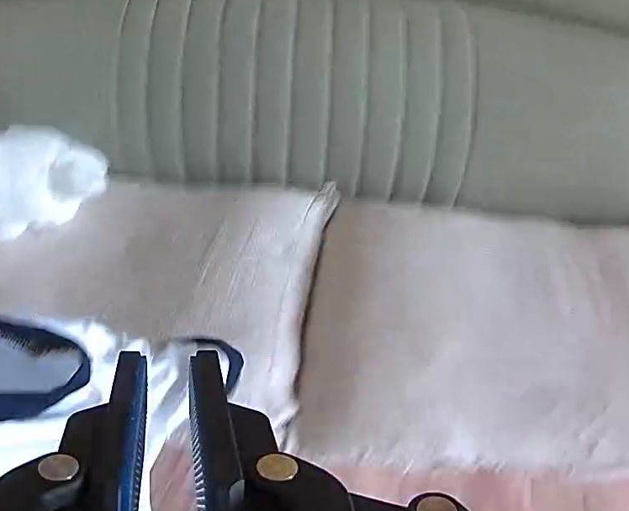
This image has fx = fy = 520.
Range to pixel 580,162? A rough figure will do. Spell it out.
Seventy-three centimetres

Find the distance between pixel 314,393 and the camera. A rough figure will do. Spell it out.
Fifty-four centimetres

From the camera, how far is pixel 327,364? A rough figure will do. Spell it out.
Fifty-six centimetres

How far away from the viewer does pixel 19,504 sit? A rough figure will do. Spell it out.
Six centimetres

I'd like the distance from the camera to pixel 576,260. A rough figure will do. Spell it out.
Seventy centimetres

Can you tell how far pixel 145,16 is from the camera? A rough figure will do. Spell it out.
Sixty-nine centimetres

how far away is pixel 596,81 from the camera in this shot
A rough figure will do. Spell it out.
Sixty-nine centimetres

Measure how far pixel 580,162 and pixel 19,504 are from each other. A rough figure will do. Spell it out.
Eighty-three centimetres

